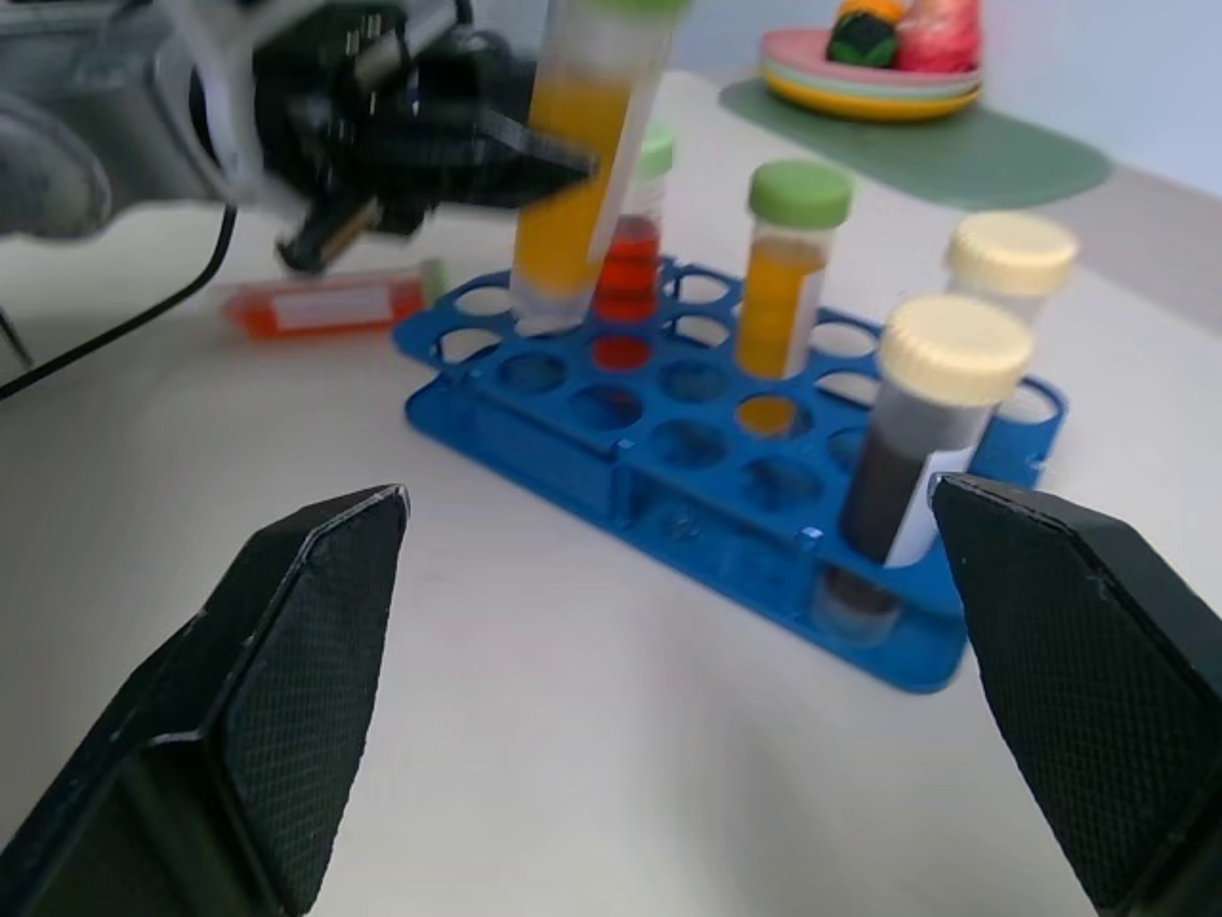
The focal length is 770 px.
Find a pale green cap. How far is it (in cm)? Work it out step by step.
Position in the image: (795, 191)
Edges: (751, 194), (850, 194)
Apparent size = 850 - 751 = 99 px
True size ≈ 3.3 cm
Depth = focal length × true size / apparent size = 770 × 3.3 / 99 = 25.7 cm
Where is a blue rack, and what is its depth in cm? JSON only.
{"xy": [642, 449], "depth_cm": 26.2}
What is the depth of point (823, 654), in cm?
25.3
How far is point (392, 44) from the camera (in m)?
0.219
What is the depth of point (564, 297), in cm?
23.5
